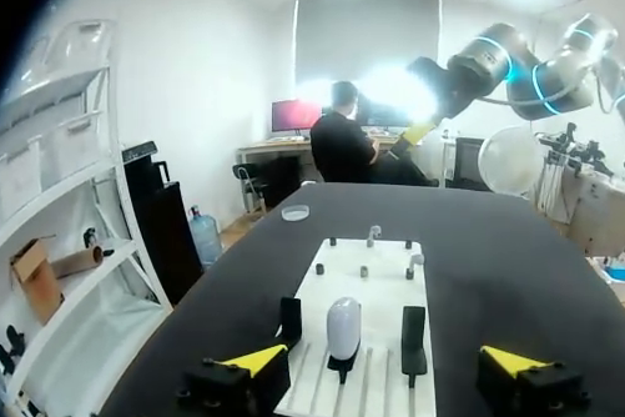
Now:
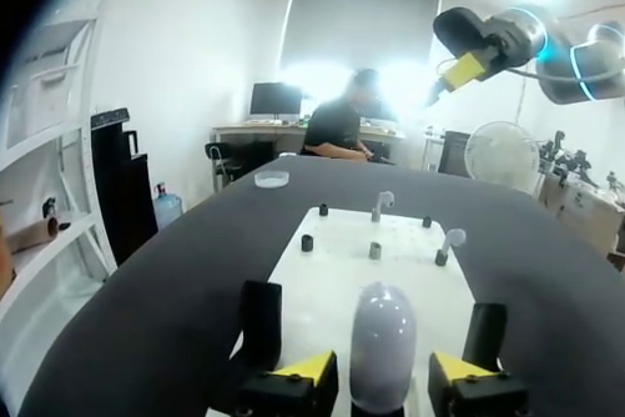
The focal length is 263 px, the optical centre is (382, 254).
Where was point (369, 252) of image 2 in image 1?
[360, 273]
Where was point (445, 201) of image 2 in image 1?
[437, 220]
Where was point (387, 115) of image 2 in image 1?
[403, 122]
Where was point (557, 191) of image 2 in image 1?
[573, 183]
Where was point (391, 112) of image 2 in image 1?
[406, 120]
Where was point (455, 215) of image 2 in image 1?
[440, 232]
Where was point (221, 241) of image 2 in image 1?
[262, 269]
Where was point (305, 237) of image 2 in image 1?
[318, 265]
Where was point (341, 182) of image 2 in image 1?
[351, 210]
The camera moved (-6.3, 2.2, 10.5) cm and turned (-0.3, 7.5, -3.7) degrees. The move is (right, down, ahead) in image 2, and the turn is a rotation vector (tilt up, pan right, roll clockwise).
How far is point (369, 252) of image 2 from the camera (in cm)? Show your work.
Match in image 1: (360, 273)
Lens distortion: small
Without the rotation = (360, 273) rotated by (0.3, -7.5, 3.7) degrees = (324, 269)
Disparity in x = 324 - 369 = -45 px
Pixels from centre = 324 - 382 = -58 px
Depth = (focal length * move right - pixels from centre * move ahead) / disparity = (263 * (-6.3) - (-58) * 10.5) / (-45) = (-1656.9 - (-609)) / (-45) = -1047.9 / (-45) = 23.3 cm
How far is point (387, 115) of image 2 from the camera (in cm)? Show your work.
Match in image 1: (403, 122)
Lens distortion: too large to triangulate
Depth ≈ 207.7 cm
